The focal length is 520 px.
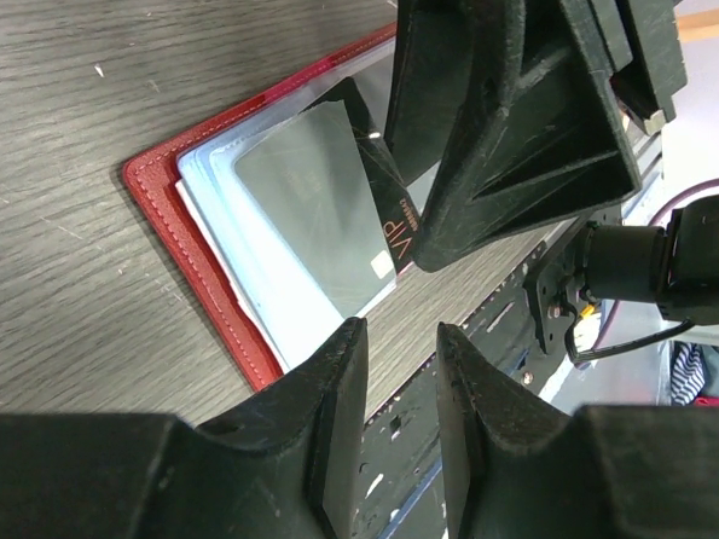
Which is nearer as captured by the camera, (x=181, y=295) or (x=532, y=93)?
(x=532, y=93)

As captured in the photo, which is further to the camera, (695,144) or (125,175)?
(695,144)

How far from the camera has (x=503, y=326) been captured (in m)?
0.35

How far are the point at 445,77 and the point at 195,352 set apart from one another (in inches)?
5.16

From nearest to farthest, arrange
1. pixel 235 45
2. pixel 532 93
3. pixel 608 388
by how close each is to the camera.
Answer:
pixel 532 93
pixel 235 45
pixel 608 388

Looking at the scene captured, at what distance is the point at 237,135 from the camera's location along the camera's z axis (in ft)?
0.59

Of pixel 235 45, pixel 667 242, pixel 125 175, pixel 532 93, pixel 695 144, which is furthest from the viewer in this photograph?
pixel 695 144

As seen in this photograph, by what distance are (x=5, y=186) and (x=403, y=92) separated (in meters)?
0.12

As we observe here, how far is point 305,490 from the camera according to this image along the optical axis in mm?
62

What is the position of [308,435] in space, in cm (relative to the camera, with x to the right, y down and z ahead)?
(-0.6, 2.2, 6.9)

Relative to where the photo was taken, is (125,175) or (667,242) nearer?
(125,175)

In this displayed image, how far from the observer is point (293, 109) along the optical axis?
19.2 cm

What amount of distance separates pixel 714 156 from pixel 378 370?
576 mm

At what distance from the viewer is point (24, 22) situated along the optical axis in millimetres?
143

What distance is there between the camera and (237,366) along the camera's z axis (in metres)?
0.20

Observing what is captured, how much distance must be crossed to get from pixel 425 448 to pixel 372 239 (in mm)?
136

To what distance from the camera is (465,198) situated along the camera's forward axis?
0.16 m

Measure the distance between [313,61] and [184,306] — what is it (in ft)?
0.36

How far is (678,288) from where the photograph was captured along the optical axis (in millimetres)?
355

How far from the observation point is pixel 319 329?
0.21m

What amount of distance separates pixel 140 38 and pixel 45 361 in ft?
0.32

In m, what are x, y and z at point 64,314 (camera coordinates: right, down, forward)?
(-0.082, 0.013, 0.154)

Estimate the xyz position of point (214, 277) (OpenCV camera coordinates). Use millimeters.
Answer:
(-48, 3, 181)
